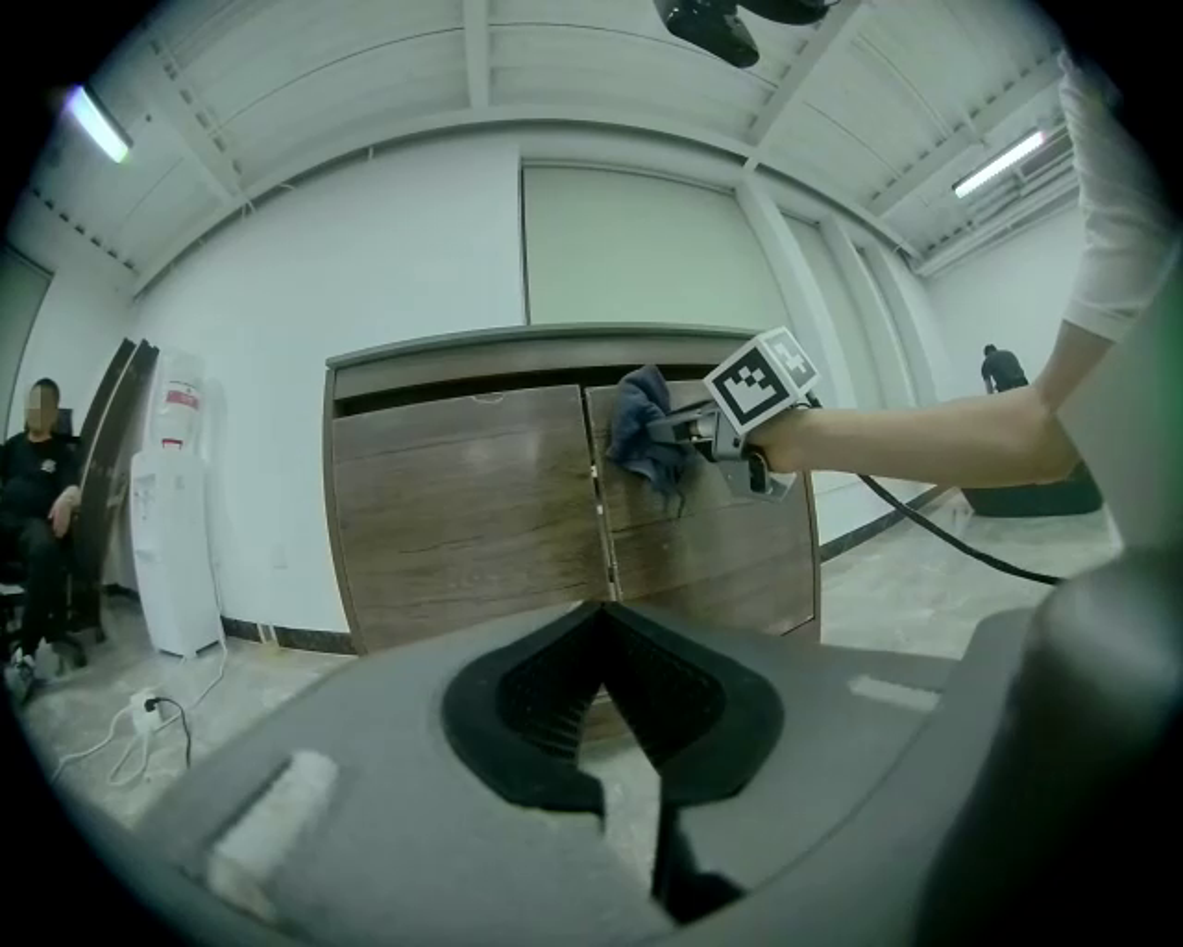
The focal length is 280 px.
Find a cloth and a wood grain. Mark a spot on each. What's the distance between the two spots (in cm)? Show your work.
Cloth: pixel (642, 393), depth ≈ 34.6 cm
Wood grain: pixel (729, 563), depth ≈ 38.2 cm
Gap in the image plane ≈ 27.8 cm
Depth gap = 38.2 − 34.6 = 3.6 cm
Straight-line distance = √(gap in the image plane² + depth gap²) = √(27.8² + 3.6²) = 28.0 cm
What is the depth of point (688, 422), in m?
0.295
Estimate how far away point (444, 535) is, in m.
0.323
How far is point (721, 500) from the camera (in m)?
0.391
